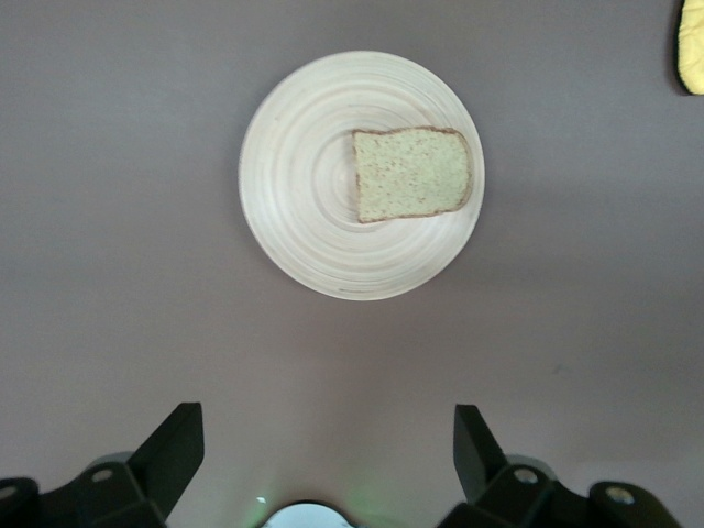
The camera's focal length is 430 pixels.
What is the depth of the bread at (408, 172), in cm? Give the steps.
Actual size ≈ 13.9 cm
Edges: (356, 176), (470, 169)
Size in pixels = √((470 − 356)² + (176 − 169)²) = 114 px
Depth = focal length × actual size ÷ size in pixels = 430 × 13.9 ÷ 114 = 52.4 cm
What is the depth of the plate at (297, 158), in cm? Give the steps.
Actual size ≈ 30.0 cm
Edges: (361, 52), (361, 299)
Size in pixels = 299 − 52 = 247 px
Depth = focal length × actual size ÷ size in pixels = 430 × 30.0 ÷ 247 = 52.2 cm
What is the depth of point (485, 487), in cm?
11.4
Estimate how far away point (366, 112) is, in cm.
52.3
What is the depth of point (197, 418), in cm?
14.7
